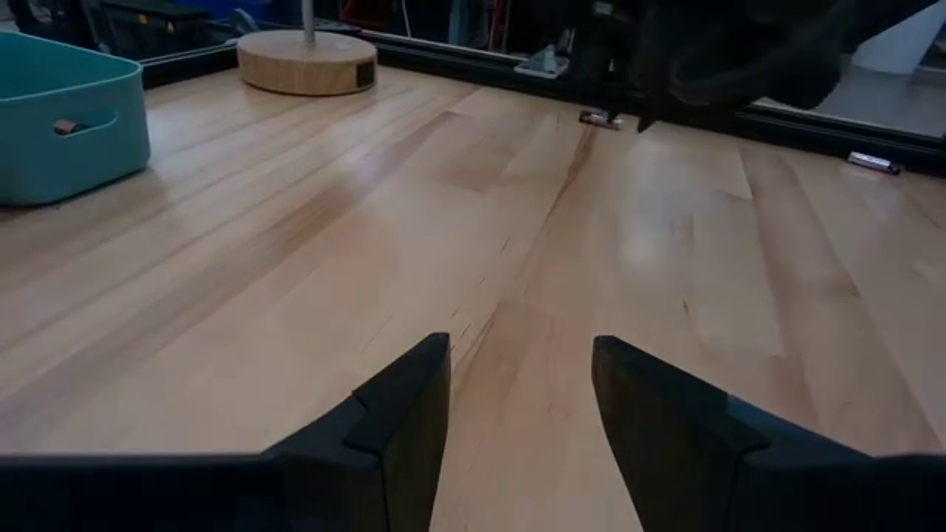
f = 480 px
Q1. What is the fingertip distance to the teal tray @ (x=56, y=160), in inches? Tell me briefly.
A1. Looks like 11.3 inches.

